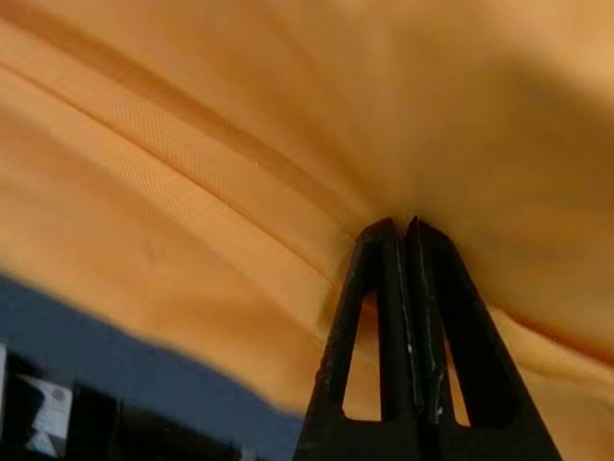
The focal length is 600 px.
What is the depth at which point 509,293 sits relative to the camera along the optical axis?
0.118 metres

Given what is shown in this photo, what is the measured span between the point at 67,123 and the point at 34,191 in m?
0.018

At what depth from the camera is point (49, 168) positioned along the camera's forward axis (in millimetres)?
133

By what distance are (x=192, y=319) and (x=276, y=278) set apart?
25 mm

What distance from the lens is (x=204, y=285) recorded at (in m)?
0.133

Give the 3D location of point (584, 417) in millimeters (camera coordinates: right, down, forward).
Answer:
(59, 40, 121)

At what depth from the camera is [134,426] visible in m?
0.622

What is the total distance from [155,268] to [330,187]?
0.043 metres

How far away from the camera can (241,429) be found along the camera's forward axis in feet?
0.536

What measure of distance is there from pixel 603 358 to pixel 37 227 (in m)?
0.126

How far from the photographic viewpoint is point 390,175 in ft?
0.384

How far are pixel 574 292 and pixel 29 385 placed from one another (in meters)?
0.601

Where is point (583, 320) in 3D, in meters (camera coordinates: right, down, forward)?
(0.056, 0.018, 0.116)

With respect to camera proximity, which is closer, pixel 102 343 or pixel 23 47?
pixel 23 47

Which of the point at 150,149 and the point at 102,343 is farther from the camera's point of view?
the point at 102,343

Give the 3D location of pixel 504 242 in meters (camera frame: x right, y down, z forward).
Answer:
(0.039, 0.002, 0.114)

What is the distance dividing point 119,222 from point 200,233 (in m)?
0.019

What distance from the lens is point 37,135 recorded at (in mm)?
132

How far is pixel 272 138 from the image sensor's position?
0.401 ft

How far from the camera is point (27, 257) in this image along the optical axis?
0.459 feet
